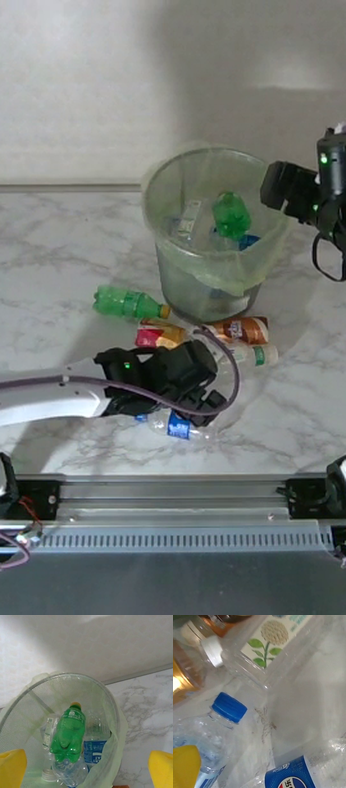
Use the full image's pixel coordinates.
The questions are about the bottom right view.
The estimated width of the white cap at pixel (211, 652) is 0.016 m.
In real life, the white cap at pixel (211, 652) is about 0.029 m long.
